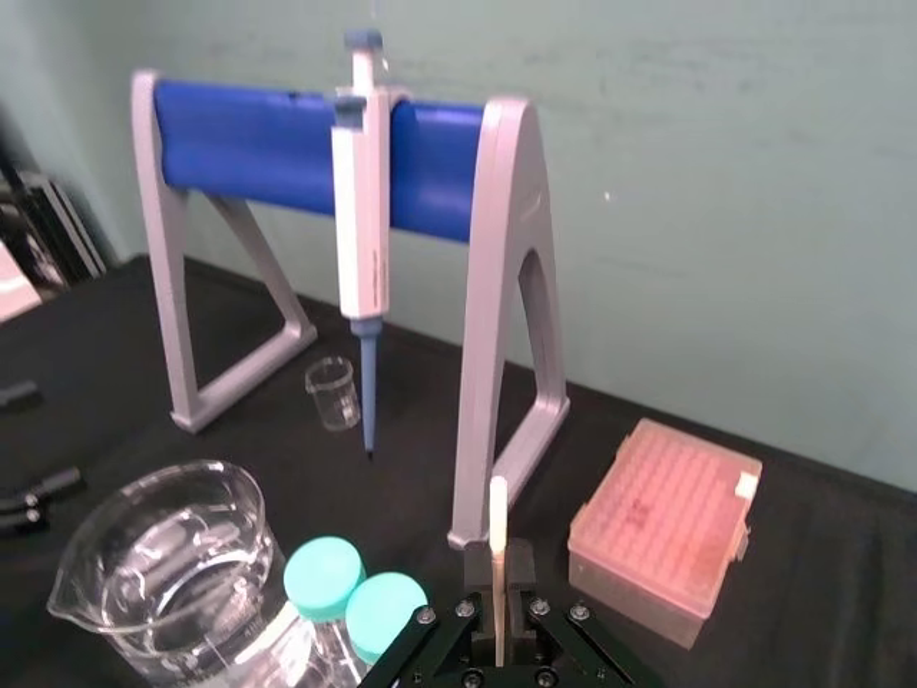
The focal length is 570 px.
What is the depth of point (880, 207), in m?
0.551
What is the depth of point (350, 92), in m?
0.281
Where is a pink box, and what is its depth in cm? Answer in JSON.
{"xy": [666, 523], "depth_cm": 33.7}
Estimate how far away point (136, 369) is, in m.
0.577
